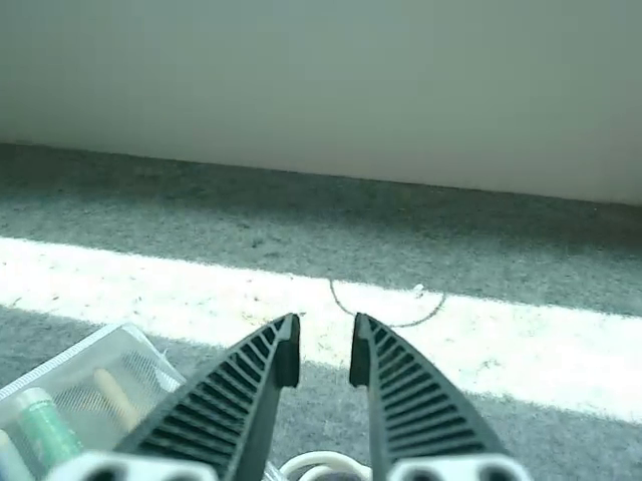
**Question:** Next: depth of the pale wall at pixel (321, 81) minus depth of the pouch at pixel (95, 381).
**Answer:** ~0.164 m

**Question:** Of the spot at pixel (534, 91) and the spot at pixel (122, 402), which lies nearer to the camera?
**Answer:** The spot at pixel (122, 402)

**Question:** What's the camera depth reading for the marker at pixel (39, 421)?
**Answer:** ~0.258 m

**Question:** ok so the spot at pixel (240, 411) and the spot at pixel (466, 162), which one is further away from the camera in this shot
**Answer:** The spot at pixel (466, 162)

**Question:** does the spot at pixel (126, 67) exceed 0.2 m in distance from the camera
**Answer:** Yes

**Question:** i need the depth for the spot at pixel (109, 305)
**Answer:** ~0.343 m

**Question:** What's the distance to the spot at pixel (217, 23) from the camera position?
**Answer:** ~0.432 m

